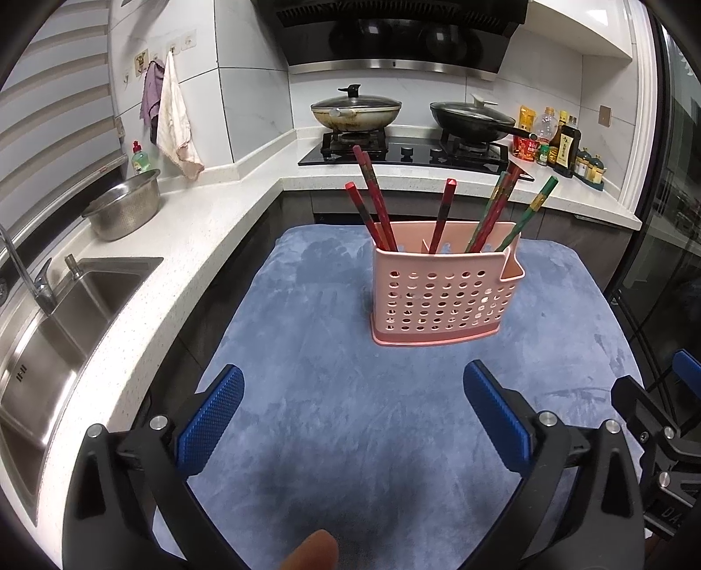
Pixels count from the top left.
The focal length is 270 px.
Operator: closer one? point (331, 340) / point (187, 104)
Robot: Point (331, 340).
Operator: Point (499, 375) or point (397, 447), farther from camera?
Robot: Point (499, 375).
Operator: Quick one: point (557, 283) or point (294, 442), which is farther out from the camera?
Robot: Point (557, 283).
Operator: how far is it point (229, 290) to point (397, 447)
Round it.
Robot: Around 42 cm.
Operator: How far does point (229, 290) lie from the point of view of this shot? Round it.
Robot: Around 50 cm.
